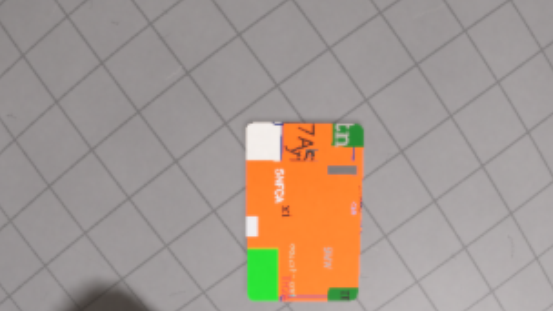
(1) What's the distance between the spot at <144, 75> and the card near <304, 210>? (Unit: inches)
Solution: 3.8
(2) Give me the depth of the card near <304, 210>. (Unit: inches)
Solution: 10.6
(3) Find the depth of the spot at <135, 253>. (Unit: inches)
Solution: 10.7
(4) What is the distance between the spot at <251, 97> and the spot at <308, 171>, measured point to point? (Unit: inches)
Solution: 1.7
